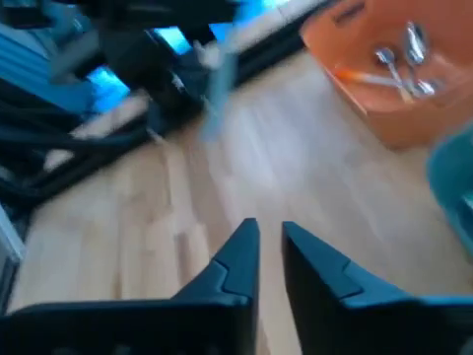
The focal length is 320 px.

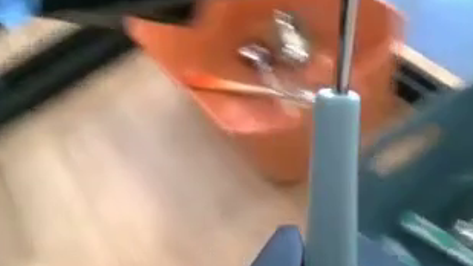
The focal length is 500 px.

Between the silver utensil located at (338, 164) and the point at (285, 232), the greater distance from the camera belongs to the point at (285, 232).
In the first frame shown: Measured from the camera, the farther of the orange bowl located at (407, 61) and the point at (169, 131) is the point at (169, 131).
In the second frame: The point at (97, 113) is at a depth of 48.8 cm.
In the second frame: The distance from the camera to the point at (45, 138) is 48.7 cm.
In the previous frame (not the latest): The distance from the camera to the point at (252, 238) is 8.7 cm.
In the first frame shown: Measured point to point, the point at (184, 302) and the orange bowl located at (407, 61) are 43.9 cm apart.
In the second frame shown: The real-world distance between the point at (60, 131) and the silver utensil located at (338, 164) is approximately 44.5 cm.
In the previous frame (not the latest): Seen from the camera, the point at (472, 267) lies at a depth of 24.9 cm.
